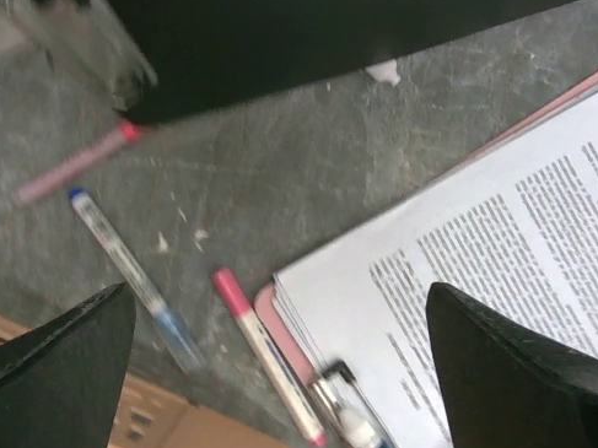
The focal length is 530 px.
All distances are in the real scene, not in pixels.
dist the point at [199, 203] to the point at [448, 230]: 15.5 cm
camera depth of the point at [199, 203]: 33.3 cm
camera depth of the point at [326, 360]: 32.4 cm
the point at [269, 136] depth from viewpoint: 33.4 cm
